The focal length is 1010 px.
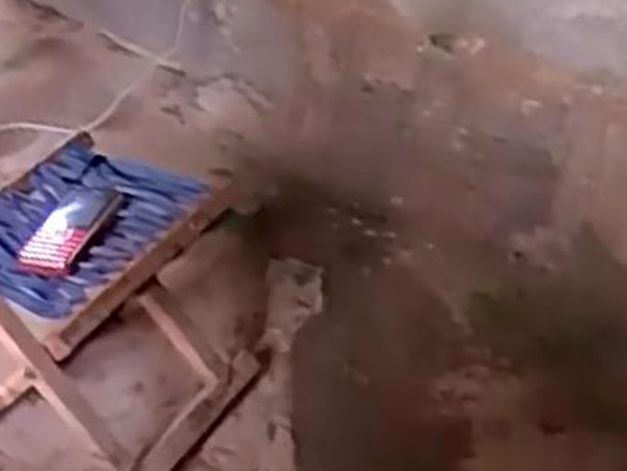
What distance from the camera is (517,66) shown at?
1.12m

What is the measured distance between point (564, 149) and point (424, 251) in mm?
239

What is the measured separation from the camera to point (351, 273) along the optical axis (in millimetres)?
1207

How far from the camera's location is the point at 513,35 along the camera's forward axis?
1.13 metres

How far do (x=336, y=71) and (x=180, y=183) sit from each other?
1.376ft

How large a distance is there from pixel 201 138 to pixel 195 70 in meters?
0.15

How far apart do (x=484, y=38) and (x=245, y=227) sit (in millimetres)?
386

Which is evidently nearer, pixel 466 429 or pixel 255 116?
pixel 466 429

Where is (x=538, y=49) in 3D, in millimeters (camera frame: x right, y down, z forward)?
(246, -205, 1121)

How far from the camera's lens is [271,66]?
1415 millimetres

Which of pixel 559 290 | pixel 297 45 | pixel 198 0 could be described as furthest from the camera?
pixel 198 0

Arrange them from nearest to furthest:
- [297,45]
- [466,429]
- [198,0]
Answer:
[466,429] → [297,45] → [198,0]

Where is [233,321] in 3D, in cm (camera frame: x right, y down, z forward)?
(-9.3, 9.9, 117.6)

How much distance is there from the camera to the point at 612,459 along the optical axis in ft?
3.28

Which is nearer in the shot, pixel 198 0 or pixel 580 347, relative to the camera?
pixel 580 347

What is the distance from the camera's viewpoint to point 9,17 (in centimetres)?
182.4

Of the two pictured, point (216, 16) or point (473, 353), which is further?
point (216, 16)

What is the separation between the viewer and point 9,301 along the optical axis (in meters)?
0.88

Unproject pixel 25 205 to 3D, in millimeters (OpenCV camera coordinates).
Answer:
(-275, -28, 948)

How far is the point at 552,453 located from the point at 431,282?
10.03 inches

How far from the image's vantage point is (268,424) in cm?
103.6

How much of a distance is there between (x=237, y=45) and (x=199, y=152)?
0.17 meters

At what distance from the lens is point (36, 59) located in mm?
1670
